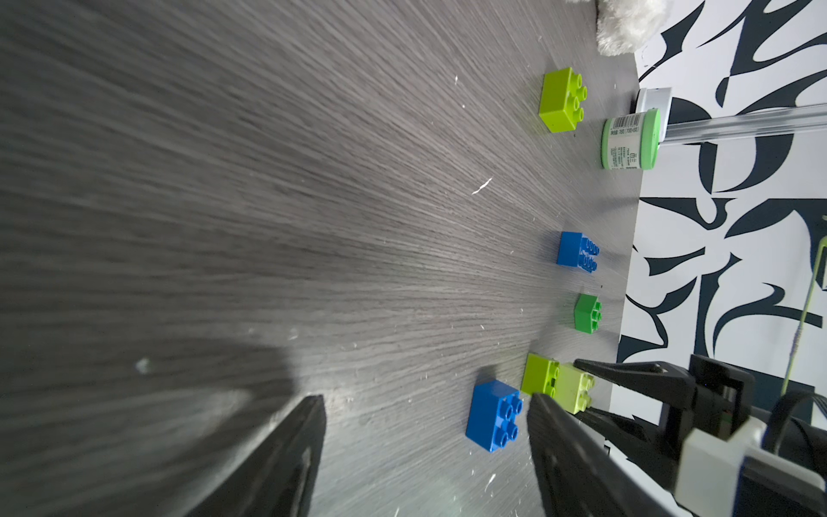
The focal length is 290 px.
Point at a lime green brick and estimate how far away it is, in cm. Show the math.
Position in the image: (564, 90)
Edge pixels: (541, 97), (580, 103)
Size in pixels = sqrt((580 - 541)**2 + (103 - 97)**2) = 39 px
True size ~ 2.8 cm
Depth = focal length * true size / size in pixels = 290 * 2.8 / 39 = 20.8 cm
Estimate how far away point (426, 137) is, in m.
0.14
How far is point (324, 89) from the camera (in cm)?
9.7
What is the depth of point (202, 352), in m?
0.08
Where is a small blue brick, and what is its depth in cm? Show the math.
Position in the image: (492, 429)
Edge pixels: (470, 411), (515, 420)
Size in pixels = sqrt((515 - 470)**2 + (420 - 411)**2) = 46 px
True size ~ 2.9 cm
Depth = focal length * true size / size in pixels = 290 * 2.9 / 46 = 18.3 cm
